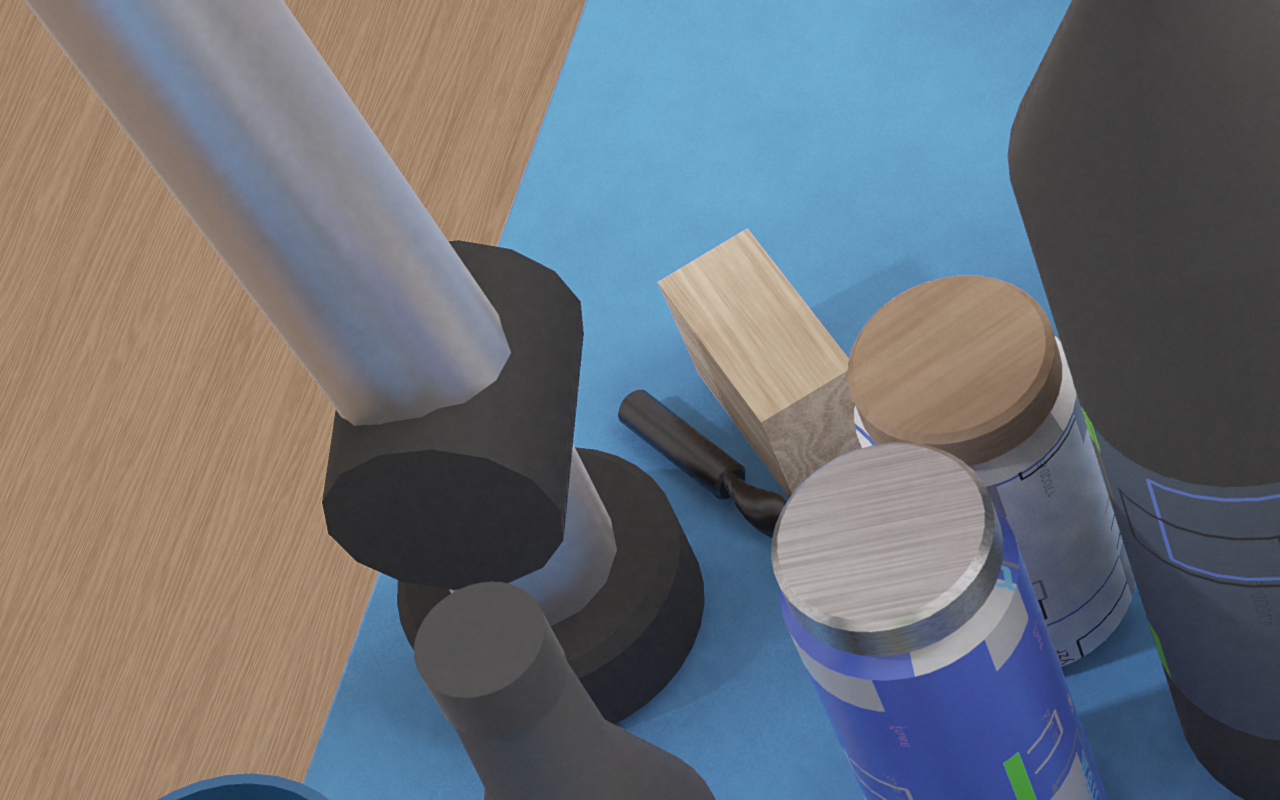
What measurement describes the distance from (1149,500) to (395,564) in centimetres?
22.6

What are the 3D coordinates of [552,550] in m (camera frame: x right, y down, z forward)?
(-0.024, 0.041, 0.992)

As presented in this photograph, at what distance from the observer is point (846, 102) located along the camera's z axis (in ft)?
3.87

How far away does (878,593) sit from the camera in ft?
2.88

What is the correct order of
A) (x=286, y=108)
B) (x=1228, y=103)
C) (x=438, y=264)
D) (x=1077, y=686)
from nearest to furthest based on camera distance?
(x=1228, y=103), (x=286, y=108), (x=438, y=264), (x=1077, y=686)

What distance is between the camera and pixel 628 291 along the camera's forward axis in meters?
1.16

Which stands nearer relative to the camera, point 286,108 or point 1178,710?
point 286,108

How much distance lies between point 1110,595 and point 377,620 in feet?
0.75

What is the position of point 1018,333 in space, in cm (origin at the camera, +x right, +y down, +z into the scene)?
(9.9, -1.7, 95.6)

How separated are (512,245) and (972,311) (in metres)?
0.26

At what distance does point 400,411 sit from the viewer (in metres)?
0.96

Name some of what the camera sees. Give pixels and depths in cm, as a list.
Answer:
- jar [1010, 428]: 94.4 cm

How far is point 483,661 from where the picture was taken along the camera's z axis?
2.605 feet

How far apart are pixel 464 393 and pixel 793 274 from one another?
0.20m

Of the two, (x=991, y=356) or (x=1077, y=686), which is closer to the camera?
(x=991, y=356)

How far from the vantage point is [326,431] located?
2.33 metres

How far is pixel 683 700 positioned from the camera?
1.06 m

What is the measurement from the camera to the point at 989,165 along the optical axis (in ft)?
3.77
